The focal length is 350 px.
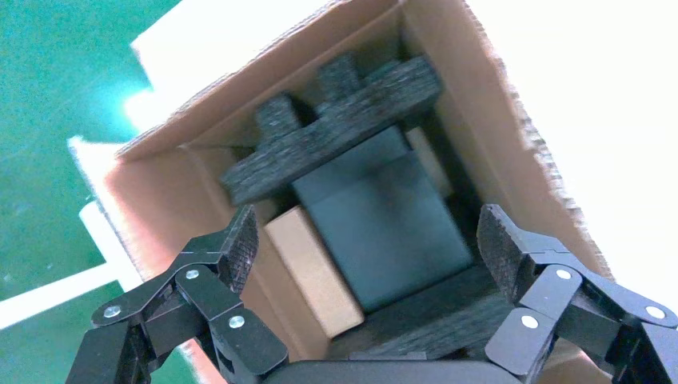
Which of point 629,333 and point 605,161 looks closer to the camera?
point 629,333

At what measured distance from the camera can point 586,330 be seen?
97 mm

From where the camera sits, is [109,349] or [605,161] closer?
[109,349]

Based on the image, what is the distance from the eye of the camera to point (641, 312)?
9.0 cm

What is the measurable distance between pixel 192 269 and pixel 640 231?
481 millimetres

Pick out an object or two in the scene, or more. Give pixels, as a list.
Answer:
- small box [313, 269]
- dark grey-green block [382, 220]
- large box [471, 141]

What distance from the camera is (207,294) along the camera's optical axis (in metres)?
0.097

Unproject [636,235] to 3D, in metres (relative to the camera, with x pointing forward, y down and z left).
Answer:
(0.393, 0.045, -0.339)

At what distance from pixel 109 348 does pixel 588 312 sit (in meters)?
0.123

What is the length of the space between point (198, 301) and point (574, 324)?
10.6cm

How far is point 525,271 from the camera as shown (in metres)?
0.116

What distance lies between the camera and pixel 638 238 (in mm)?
394

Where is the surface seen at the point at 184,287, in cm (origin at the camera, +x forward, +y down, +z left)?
(10.0, 2.6, 4.5)

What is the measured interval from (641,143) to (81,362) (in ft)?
1.638

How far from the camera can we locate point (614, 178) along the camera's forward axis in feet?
1.270

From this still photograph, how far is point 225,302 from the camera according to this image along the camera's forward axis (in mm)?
94

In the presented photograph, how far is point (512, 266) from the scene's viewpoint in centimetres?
12.3
